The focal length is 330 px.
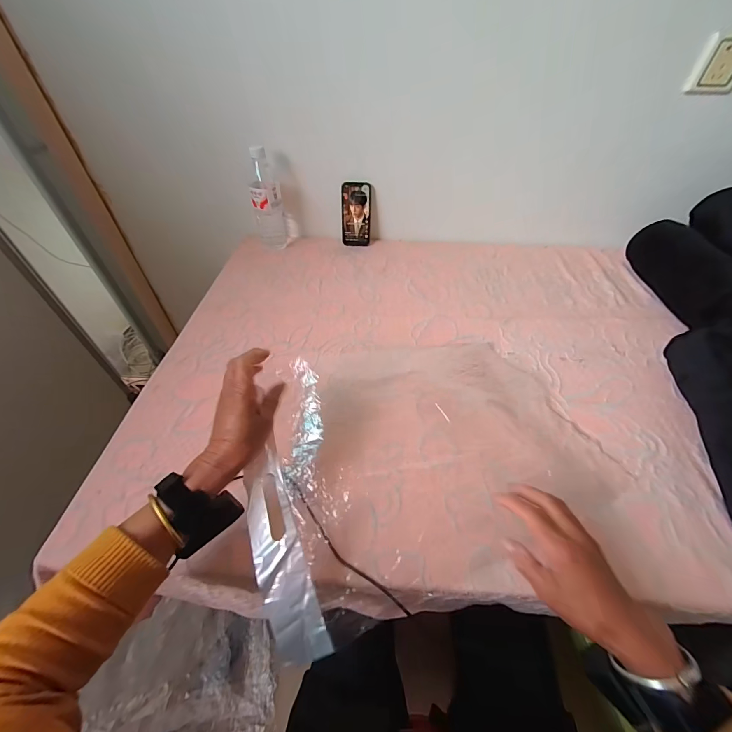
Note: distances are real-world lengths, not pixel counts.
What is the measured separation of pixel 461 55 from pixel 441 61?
0.049 m

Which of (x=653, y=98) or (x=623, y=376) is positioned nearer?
(x=623, y=376)

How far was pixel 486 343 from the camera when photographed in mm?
611

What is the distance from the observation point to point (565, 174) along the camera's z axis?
83.5 cm

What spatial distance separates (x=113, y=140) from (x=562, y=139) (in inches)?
42.94

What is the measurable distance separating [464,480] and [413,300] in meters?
0.394

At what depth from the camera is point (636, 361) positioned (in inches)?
23.08

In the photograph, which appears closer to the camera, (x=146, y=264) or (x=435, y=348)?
(x=435, y=348)

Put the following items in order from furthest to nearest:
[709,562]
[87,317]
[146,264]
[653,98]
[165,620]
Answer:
[87,317]
[146,264]
[165,620]
[653,98]
[709,562]

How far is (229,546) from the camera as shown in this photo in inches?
15.39

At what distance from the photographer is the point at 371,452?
0.470m

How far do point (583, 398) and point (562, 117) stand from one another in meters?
0.705

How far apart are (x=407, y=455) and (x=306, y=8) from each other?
1.057 meters

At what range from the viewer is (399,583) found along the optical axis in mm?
363

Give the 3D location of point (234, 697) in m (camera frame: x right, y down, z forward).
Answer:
(-0.318, 0.799, 0.796)

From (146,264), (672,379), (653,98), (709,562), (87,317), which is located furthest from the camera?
(87,317)

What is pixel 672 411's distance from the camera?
51.2 centimetres

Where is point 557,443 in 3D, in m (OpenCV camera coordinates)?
(0.273, 0.110, 0.471)

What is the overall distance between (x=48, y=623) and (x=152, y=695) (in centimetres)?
76.7

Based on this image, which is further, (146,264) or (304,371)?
(146,264)

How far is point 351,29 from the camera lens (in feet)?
2.731

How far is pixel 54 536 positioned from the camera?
1.275 feet

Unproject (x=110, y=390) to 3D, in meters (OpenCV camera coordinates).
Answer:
(-0.853, 0.080, 1.100)
